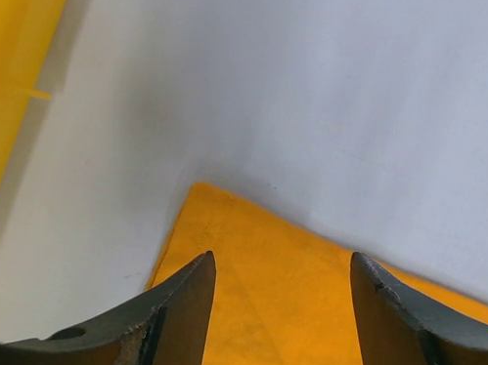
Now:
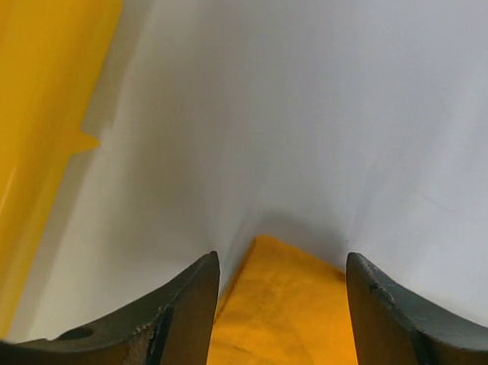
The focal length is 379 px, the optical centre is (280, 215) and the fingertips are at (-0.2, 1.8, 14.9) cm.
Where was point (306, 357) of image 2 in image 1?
[246, 298]
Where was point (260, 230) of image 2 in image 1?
[196, 177]
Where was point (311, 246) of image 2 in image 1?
[240, 189]
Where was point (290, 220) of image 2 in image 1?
[223, 168]
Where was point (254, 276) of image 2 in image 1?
[192, 219]
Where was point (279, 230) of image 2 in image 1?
[214, 177]
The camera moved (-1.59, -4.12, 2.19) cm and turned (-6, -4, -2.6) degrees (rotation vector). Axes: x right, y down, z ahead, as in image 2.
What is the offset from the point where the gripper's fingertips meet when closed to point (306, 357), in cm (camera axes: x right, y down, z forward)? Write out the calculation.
In image 1: (246, 298)
Lens distortion: small
Without the rotation = (246, 298) rotated by (6, 4, 2.6) degrees = (270, 256)
Shift in y = 256 − 357 = -101 px
Pixels from centre = 256 − 215 = 41 px
Depth = (focal length × move down − pixels from centre × move ahead) / shift = (379 × (-4.12) − 41 × 2.19) / (-101) = (-1561.48 − 89.79) / (-101) = -1651.27 / (-101) = 16.3 cm
Right of the camera = (x − centre x) × depth / focal length = (306 − 280) × 16.3 / 379 = 1.1 cm
Down from the camera = (y − centre y) × depth / focal length = (357 − 215) × 16.3 / 379 = 6.1 cm
From the fingertips = (right, down, depth) − fingertips = (1.1, 6.1, 16.3) − (-0.2, 1.8, 14.9) = (1.3, 4.3, 1.4) cm
Between the fingers? no
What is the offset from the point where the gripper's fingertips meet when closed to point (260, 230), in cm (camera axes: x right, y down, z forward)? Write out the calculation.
In image 1: (196, 177)
Lens distortion: small
Without the rotation = (196, 177) rotated by (6, 4, 2.6) degrees = (225, 134)
Shift in y = 134 − 230 = -96 px
Pixels from centre = 134 − 215 = -81 px
Depth = (focal length × move down − pixels from centre × move ahead) / shift = (379 × (-4.12) − (-81) × 2.19) / (-96) = (-1561.48 − (-177.39)) / (-96) = -1384.09 / (-96) = 14.4 cm
Right of the camera = (x − centre x) × depth / focal length = (260 − 280) × 14.4 / 379 = -0.8 cm
Down from the camera = (y − centre y) × depth / focal length = (230 − 215) × 14.4 / 379 = 0.6 cm
From the fingertips = (right, down, depth) − fingertips = (-0.8, 0.6, 14.4) − (-0.2, 1.8, 14.9) = (-0.6, -1.2, -0.5) cm
Between the fingers? maybe
